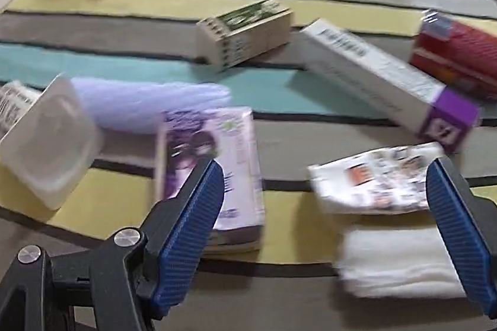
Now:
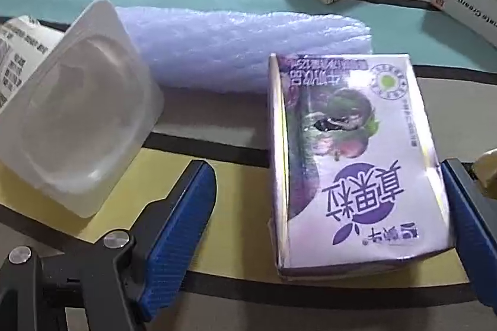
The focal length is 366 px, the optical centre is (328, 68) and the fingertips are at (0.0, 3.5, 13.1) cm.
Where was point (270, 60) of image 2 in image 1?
[160, 114]
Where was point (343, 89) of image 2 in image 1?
[200, 131]
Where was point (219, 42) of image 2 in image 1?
[134, 102]
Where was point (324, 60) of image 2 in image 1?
[191, 114]
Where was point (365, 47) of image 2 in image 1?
[223, 104]
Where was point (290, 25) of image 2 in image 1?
[177, 92]
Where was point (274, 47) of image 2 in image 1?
[165, 106]
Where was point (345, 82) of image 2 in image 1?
[202, 126]
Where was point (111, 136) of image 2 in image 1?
[70, 159]
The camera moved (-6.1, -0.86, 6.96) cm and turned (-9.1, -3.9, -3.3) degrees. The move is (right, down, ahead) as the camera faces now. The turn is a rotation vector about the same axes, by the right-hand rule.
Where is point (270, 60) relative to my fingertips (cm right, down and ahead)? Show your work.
Match in image 1: (160, 114)
Lens distortion: too large to triangulate
Estimated depth ≈ 12.0 cm
Right of the camera = (x − centre x) × depth / focal length = (270 − 328) × 12.0 / 366 = -1.9 cm
Down from the camera = (y − centre y) × depth / focal length = (60 − 68) × 12.0 / 366 = -0.3 cm
Offset = (right, down, depth) − fingertips = (-1.9, -0.3, 12.0) − (0.0, 3.5, 13.1) = (-1.9, -3.8, -1.1) cm
Would closing now pinch that exact spot? no
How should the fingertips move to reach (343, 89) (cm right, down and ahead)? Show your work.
Match in image 1: (200, 131)
Lens distortion: too large to triangulate
Estimated depth ≈ 11.6 cm
Right of the camera = (x − centre x) × depth / focal length = (343 − 328) × 11.6 / 366 = 0.5 cm
Down from the camera = (y − centre y) × depth / focal length = (89 − 68) × 11.6 / 366 = 0.7 cm
Offset = (right, down, depth) − fingertips = (0.5, 0.7, 11.6) − (0.0, 3.5, 13.1) = (0.5, -2.8, -1.5) cm
Would closing now pinch that exact spot? no
